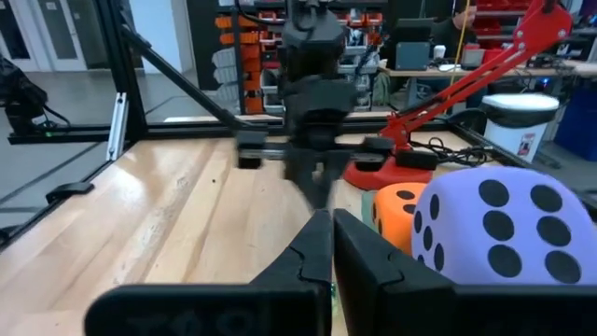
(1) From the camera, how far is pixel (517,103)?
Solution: ~72.5 in
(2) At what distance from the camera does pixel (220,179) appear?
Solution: ~19.7 in
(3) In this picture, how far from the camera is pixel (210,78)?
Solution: ~148.2 in
